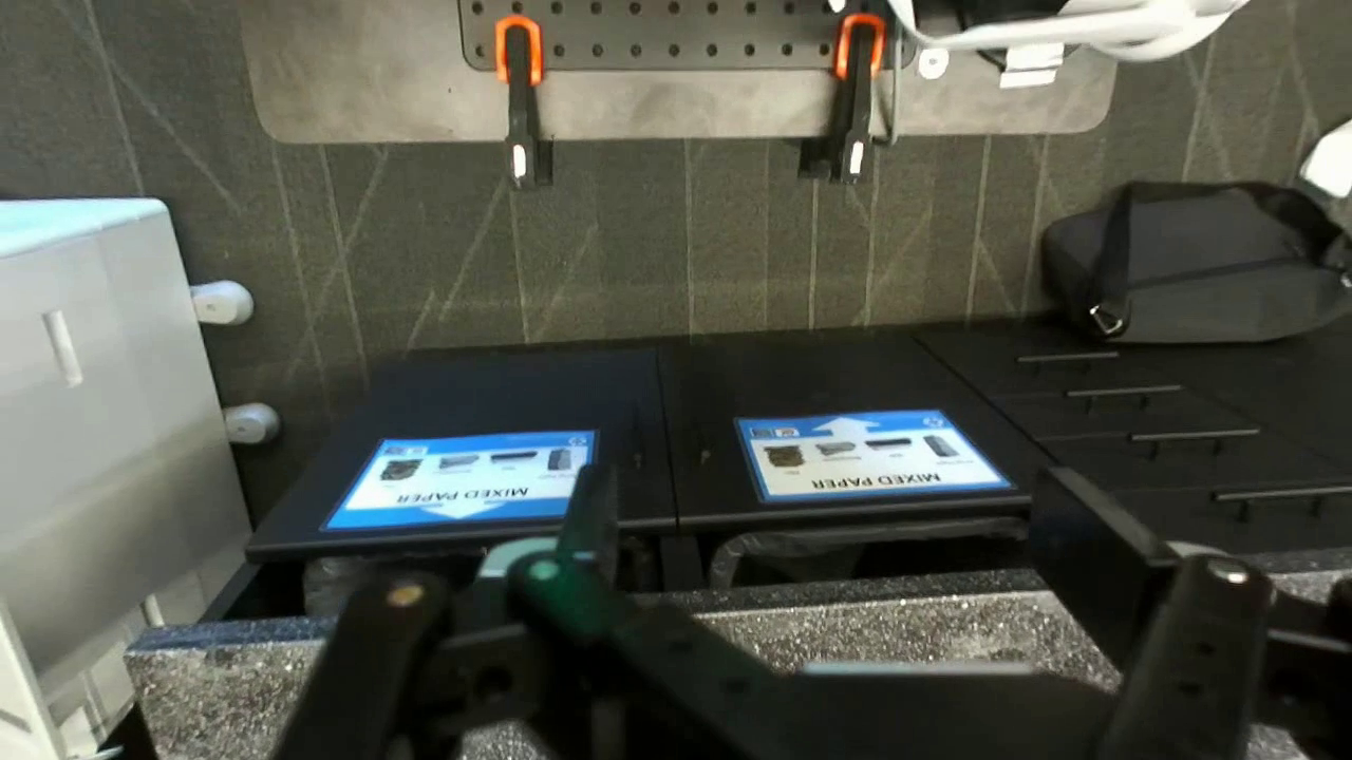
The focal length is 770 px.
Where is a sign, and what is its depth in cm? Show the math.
Pixel: (861, 455)
Endpoints: (750, 461), (976, 448)
Size in pixels = sqrt((976 - 750)**2 + (461 - 448)**2) = 226 px
Physical size ~ 27.4 cm
Distance = focal length * physical size / size in pixels = 770 * 27.4 / 226 = 93.4 cm
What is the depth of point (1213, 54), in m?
1.301
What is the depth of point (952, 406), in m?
1.055
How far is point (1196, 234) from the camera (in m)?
1.283
